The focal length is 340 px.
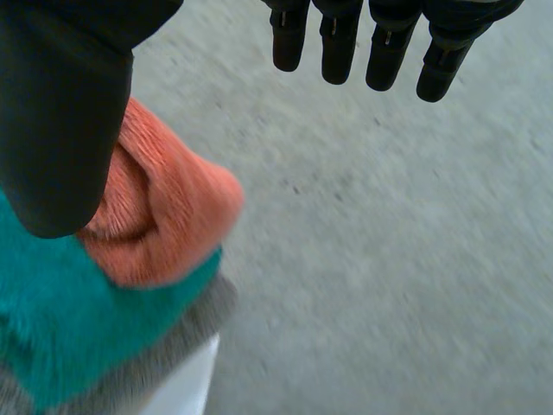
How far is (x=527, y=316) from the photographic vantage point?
0.63 metres

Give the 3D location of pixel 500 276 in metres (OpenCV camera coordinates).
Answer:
(0.414, 0.130, 0.615)

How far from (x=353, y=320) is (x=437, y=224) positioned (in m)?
0.23

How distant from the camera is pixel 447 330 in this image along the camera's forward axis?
0.62 m

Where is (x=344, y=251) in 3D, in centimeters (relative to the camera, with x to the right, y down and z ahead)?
(12.4, 8.2, 59.9)

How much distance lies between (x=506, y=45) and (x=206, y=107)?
51.2 centimetres

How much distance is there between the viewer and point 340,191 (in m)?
0.58

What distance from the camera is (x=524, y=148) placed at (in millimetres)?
586

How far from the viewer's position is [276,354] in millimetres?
620

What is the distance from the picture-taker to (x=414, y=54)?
560 mm

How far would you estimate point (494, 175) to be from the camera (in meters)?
0.59

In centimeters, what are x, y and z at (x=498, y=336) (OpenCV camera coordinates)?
(42.1, 24.7, 63.0)

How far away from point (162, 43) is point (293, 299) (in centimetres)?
48.3

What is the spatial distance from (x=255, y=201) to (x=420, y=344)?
1.327 ft

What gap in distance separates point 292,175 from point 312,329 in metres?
0.28

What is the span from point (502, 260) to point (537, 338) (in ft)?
0.56

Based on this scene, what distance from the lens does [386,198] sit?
589 mm

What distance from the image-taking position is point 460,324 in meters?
0.62
